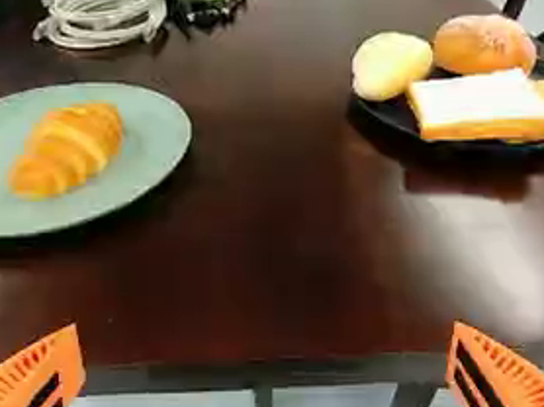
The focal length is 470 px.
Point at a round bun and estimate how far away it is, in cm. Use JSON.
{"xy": [482, 45], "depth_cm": 48.4}
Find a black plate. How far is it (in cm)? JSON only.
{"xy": [535, 145], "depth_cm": 41.9}
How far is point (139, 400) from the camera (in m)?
1.012
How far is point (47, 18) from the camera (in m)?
0.702
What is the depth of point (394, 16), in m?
0.726
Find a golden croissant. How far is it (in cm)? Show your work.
Location: (69, 149)
Edges: (19, 195), (111, 103)
Size in pixels = sqrt((111 - 19)**2 + (195 - 103)**2) = 130 px
True size ~ 12.0 cm
Distance = focal length * true size / size in pixels = 470 * 12.0 / 130 = 43.4 cm
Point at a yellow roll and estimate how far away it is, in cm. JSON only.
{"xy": [394, 63], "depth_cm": 48.1}
